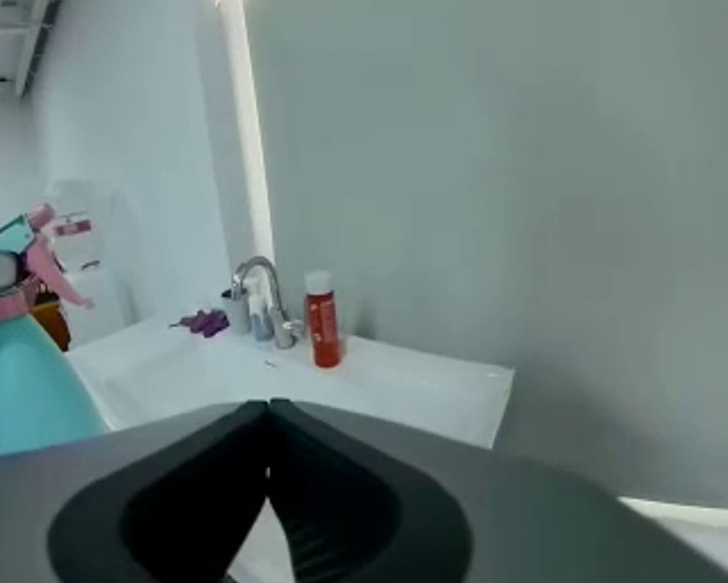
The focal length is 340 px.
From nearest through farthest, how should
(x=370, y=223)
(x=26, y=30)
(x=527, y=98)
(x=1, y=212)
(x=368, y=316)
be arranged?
1. (x=527, y=98)
2. (x=370, y=223)
3. (x=368, y=316)
4. (x=26, y=30)
5. (x=1, y=212)

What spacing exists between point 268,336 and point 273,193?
1.435 feet

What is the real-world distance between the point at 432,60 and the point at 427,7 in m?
0.114

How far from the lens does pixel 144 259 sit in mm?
1366

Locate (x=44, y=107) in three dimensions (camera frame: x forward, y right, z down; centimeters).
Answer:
(199.0, -292.9, -167.1)

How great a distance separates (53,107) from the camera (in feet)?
5.822

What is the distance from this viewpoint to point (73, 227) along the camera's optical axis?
1265 millimetres

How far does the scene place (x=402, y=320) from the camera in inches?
36.16

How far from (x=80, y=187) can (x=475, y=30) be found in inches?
70.56

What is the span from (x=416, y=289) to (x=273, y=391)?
0.411 m

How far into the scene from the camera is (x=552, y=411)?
788 millimetres

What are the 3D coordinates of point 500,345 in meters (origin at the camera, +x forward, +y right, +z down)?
(0.802, 0.310, 0.126)

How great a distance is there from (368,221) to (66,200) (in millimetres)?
1504

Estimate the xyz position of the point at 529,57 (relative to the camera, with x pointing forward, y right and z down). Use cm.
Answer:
(54.7, 33.2, -41.0)

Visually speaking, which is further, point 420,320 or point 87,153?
point 87,153

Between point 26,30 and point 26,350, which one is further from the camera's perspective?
point 26,30

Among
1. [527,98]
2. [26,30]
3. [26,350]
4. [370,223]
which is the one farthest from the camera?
[26,30]

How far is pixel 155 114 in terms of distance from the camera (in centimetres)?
96.1

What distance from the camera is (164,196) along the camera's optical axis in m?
1.084

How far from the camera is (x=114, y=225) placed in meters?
1.459

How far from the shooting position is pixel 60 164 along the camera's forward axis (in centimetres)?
198.3

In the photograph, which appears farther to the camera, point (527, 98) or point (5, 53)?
point (5, 53)

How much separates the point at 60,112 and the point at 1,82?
2.456m
